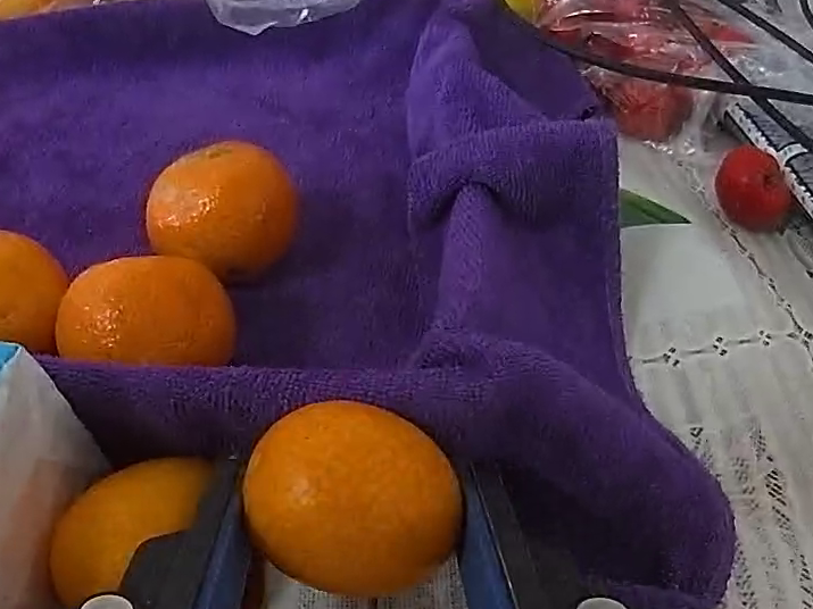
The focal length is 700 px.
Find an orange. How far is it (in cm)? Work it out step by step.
Position in the image: (350, 497)
Edges: (248, 464), (458, 535)
Size in the image = sqrt((458 - 248)^2 + (535 - 464)^2) = 222 px
True size ≈ 3.4 cm
Distance = focal length * true size / size in the image = 700 * 3.4 / 222 = 10.7 cm
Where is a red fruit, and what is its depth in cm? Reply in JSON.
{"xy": [748, 184], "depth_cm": 20.1}
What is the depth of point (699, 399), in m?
0.161
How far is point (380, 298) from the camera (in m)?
0.187
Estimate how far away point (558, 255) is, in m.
0.165
